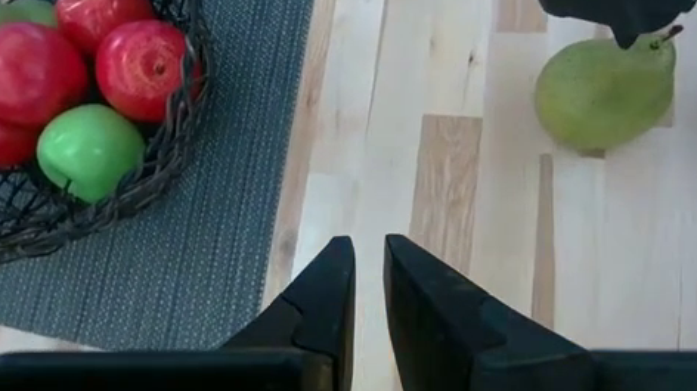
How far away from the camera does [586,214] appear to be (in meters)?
0.35

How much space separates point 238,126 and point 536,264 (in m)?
0.27

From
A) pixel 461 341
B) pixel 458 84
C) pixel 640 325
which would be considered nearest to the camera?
pixel 461 341

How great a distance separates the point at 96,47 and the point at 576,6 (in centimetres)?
36.4

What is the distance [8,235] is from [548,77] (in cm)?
42.9

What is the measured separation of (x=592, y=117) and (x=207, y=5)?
1.151 feet

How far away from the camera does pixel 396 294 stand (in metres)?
0.09

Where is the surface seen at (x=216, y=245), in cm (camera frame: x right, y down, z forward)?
(-11.2, 4.2, 40.0)

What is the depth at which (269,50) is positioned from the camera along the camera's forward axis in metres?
0.43

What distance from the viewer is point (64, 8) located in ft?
1.24

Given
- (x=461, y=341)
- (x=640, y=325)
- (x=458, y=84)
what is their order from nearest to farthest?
(x=461, y=341) → (x=640, y=325) → (x=458, y=84)

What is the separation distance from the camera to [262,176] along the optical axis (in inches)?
15.92

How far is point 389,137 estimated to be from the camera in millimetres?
390

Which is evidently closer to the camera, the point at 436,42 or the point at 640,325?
the point at 640,325

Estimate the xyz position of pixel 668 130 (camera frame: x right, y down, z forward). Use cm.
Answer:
(22.9, -4.7, 35.2)

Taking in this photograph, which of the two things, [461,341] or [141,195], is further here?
[141,195]

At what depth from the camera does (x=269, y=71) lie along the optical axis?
0.42 meters

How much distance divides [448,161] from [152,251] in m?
0.26

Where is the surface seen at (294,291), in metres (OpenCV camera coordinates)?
(-0.009, 0.015, 0.077)

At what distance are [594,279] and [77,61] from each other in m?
0.42

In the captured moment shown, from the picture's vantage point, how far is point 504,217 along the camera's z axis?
362 millimetres

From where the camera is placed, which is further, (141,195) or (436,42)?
(436,42)

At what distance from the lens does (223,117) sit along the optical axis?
0.42m
